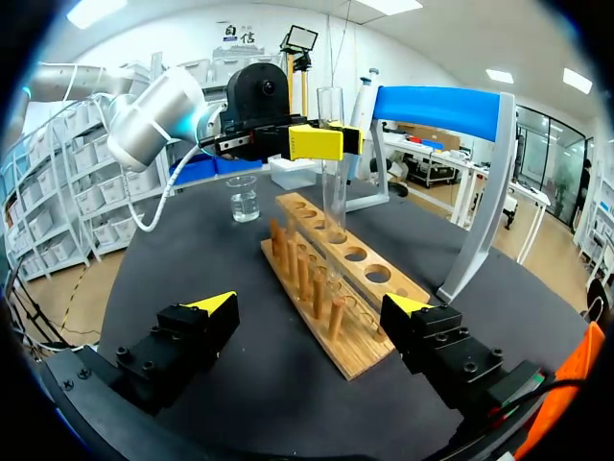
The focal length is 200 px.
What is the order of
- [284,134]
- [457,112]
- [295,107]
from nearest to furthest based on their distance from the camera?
[284,134], [457,112], [295,107]

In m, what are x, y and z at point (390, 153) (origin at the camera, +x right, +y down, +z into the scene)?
(1.310, -1.164, 2.998)

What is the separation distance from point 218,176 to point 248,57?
1.125 metres

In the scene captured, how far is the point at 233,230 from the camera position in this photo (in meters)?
0.382

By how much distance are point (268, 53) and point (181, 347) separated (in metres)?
2.601

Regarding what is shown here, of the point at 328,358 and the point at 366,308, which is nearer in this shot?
the point at 328,358

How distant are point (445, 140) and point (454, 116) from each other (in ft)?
10.625

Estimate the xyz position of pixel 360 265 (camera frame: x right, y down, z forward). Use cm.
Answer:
(4.1, 3.4, 16.3)

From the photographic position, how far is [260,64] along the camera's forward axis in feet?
0.533

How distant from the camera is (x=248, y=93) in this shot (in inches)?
6.74

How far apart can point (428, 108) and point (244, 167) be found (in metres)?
1.648

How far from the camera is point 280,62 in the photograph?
4.548ft

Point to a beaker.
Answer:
[244, 201]

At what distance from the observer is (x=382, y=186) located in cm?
46.7

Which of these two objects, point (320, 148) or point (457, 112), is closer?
point (320, 148)

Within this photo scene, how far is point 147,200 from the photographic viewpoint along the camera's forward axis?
1.538 meters

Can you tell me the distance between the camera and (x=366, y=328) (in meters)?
0.181

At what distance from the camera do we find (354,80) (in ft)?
7.475
